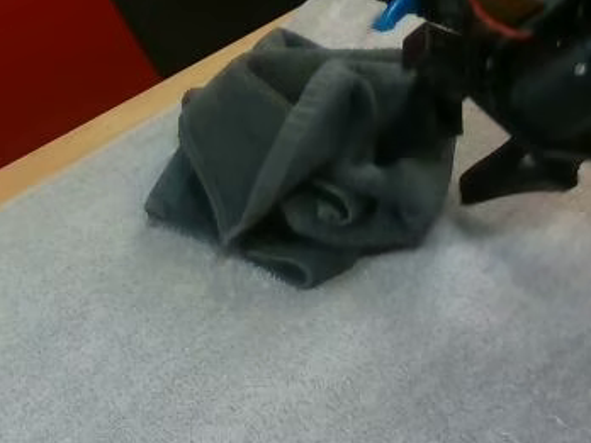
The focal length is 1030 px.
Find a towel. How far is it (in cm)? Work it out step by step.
Location: (308, 160)
Edges: (182, 107), (445, 202)
Apparent size = √((445 - 182)² + (202 - 107)²) = 280 px
Real size ≈ 15.4 cm
Depth = focal length × real size / apparent size = 1030 × 15.4 / 280 = 56.6 cm
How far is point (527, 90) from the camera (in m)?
0.459
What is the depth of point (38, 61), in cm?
90.2
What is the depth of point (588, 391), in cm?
48.1
